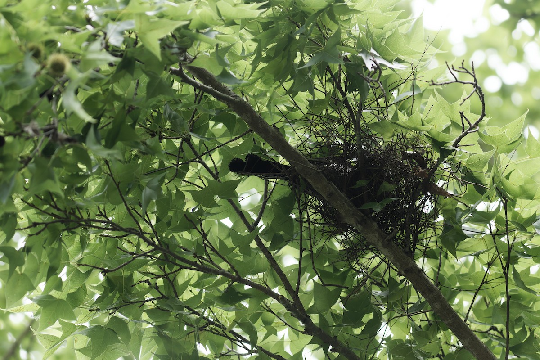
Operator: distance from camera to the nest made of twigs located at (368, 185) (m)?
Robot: approx. 1.366 m
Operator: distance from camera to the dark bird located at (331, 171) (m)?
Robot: approx. 1.367 m
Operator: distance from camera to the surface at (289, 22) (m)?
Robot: approx. 1.288 m
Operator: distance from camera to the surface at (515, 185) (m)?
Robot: approx. 1.332 m
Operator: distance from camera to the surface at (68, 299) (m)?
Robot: approx. 1.351 m
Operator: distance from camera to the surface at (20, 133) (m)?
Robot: approx. 0.993 m
